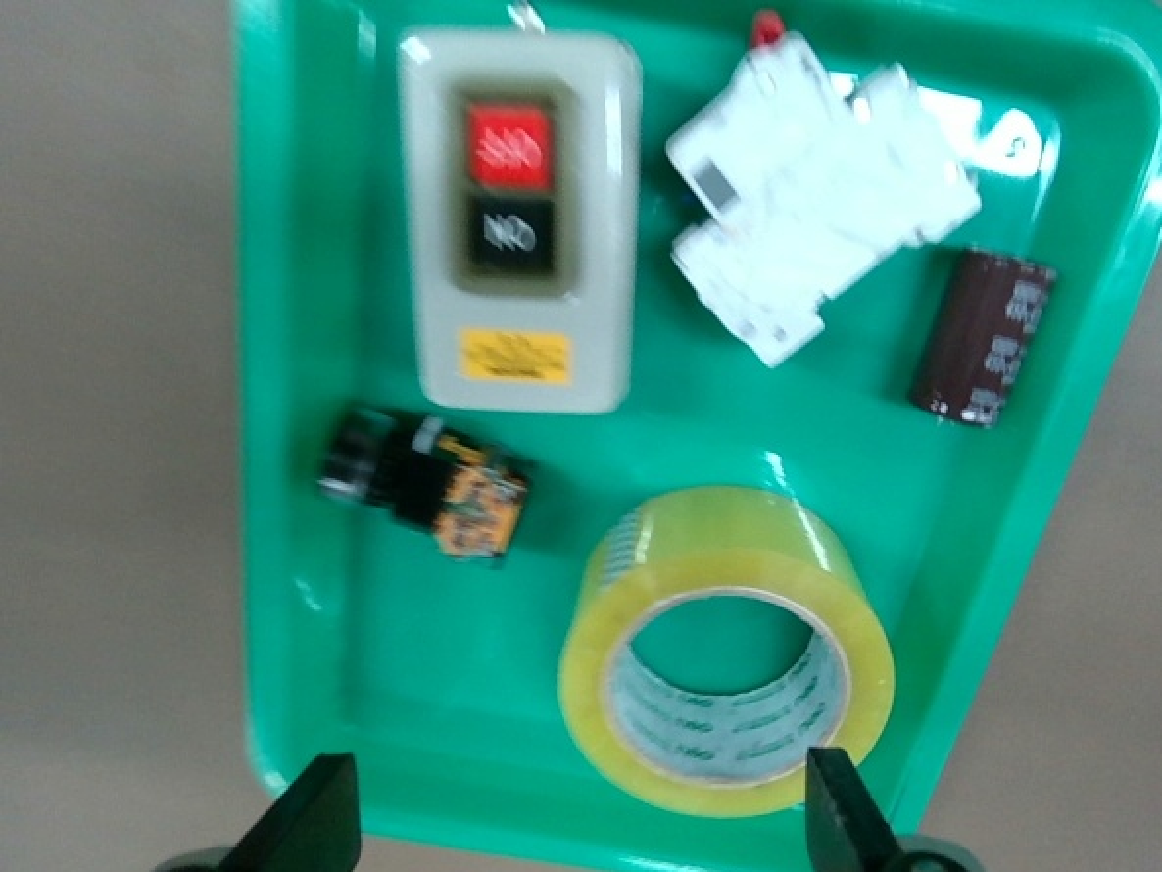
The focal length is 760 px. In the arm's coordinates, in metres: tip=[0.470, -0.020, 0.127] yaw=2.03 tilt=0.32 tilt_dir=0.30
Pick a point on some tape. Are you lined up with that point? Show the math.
Tape: pixel (698, 753)
Going straight down, the gripper lands at: (615, 559)
Error right in the image ~ 0.029 m
Error up in the image ~ -0.084 m
Image right, in the arm's axes = (cos(yaw), sin(yaw)) = (cos(2.03), sin(2.03)) = (-0.443, 0.896)
Image up, in the arm's axes = (-sin(yaw), cos(yaw)) = (-0.896, -0.443)
Move = error right * image right + error up * image up = 0.029 * (-0.443, 0.896) + (-0.084) * (-0.896, -0.443) = (0.062, 0.063) m
New position = tip + move = (0.470, -0.020) + (0.062, 0.063) = (0.532, 0.043) m
Distance to move = sqrt(0.062**2 + 0.063**2) = 0.088 m
Lined up (within 0.02 m)? 0.088 >= 0.02, so no
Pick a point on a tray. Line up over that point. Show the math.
Tray: pixel (402, 657)
Going straight down, the gripper lands at: (615, 559)
Error right in the image ~ -0.092 m
Error up in the image ~ -0.066 m
Image right, in the arm's axes = (cos(yaw), sin(yaw)) = (cos(2.03), sin(2.03)) = (-0.443, 0.896)
Image up, in the arm's axes = (-sin(yaw), cos(yaw)) = (-0.896, -0.443)
Move = error right * image right + error up * image up = -0.092 * (-0.443, 0.896) + (-0.066) * (-0.896, -0.443) = (0.100, -0.053) m
New position = tip + move = (0.470, -0.020) + (0.100, -0.053) = (0.570, -0.073) m
Distance to move = sqrt(0.100**2 + (-0.053)**2) = 0.113 m
Already lined up (within 0.02 m)? 0.113 >= 0.02, so no
